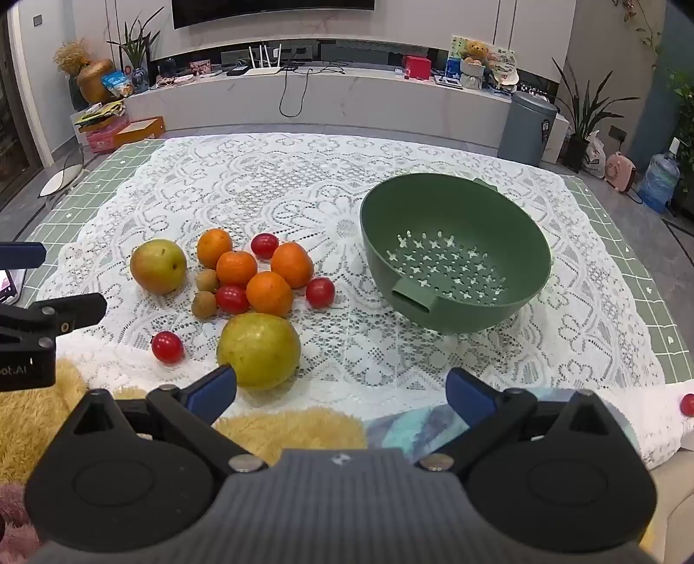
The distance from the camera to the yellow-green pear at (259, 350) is 23.4 centimeters.
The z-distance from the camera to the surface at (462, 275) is 36.6 centimeters.
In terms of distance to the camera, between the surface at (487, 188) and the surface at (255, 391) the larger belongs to the surface at (487, 188).
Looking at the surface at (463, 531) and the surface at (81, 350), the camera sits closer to the surface at (463, 531).
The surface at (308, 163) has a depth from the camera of 53.5 centimeters.
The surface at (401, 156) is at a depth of 56.1 centimeters.
